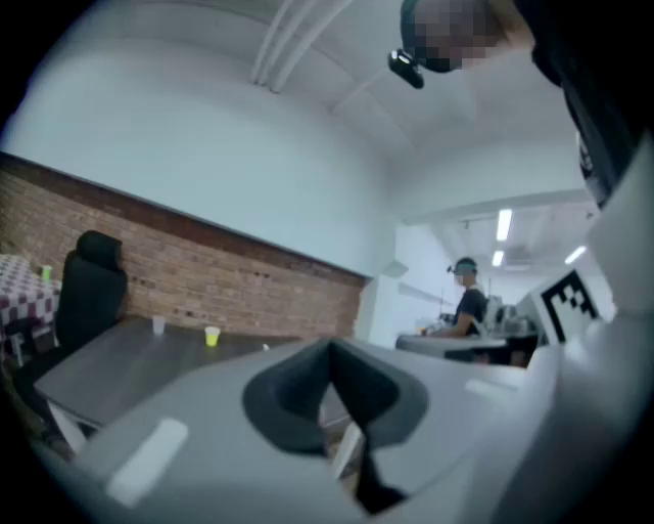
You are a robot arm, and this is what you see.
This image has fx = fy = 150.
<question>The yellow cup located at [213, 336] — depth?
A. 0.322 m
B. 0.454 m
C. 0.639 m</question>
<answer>C</answer>
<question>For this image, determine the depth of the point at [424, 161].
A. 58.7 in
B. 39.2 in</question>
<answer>A</answer>
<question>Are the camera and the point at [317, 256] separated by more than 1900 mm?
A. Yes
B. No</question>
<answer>B</answer>
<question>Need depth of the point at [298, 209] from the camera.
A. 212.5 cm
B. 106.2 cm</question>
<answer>B</answer>
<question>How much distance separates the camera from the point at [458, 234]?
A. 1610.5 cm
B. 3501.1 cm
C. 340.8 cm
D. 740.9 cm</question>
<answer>C</answer>
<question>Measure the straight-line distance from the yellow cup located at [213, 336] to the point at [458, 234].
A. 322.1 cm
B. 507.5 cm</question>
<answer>B</answer>
